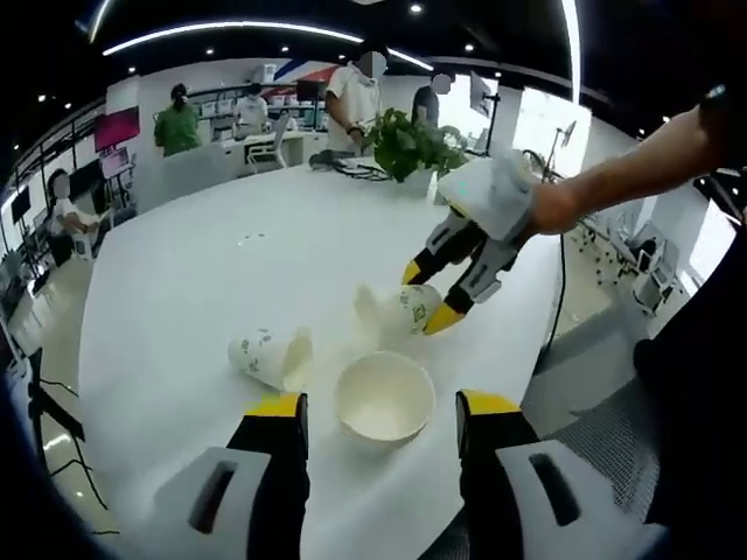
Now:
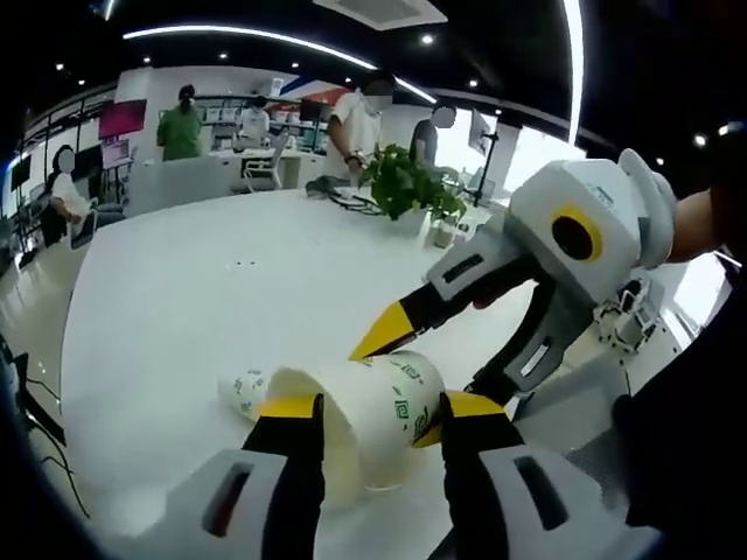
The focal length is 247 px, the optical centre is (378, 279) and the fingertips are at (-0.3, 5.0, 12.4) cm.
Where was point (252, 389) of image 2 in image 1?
[259, 345]
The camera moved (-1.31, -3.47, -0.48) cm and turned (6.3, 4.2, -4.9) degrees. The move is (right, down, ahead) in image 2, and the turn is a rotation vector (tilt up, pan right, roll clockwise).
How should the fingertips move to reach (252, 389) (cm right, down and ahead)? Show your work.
Match in image 1: (259, 345)
Lens distortion: too large to triangulate
Depth ≈ 22.3 cm
Right of the camera ≈ -13.7 cm
Down from the camera ≈ 11.9 cm
Offset = (right, down, depth) - fingertips = (-13.7, 11.9, 22.3) - (-0.3, 5.0, 12.4) = (-13.4, 6.9, 9.9) cm
Between the fingers? no
